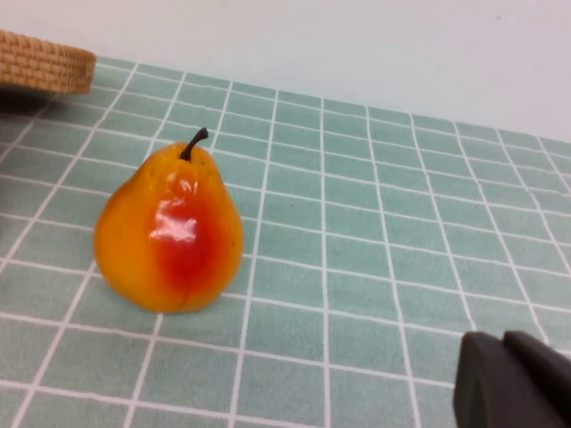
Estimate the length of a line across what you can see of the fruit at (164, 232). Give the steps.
Actual span ≈ 8.5 cm
Edges: (95, 259), (234, 206)
Apparent span = sqrt((234 - 95)^2 + (259 - 206)^2) = 149 px
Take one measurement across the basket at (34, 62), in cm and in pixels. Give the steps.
Actual span ≈ 3.4 cm
Edges: (40, 89), (48, 42)
Apparent span = sqrt((48 - 40)^2 + (89 - 42)^2) = 48 px
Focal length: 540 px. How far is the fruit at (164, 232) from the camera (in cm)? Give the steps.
Depth = focal length * actual span / apparent span = 540 * 8.5 / 149 = 30.8 cm
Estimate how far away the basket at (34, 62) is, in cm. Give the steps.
Depth = focal length * actual span / apparent span = 540 * 3.4 / 48 = 38.2 cm
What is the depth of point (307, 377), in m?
0.321
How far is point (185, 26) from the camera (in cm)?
55.1
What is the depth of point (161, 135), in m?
0.480
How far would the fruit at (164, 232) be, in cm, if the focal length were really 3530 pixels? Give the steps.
Depth = focal length * actual span / apparent span = 3530 * 8.5 / 149 = 201.4 cm
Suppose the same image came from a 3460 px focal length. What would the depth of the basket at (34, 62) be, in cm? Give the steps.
Depth = focal length * actual span / apparent span = 3460 * 3.4 / 48 = 245.1 cm
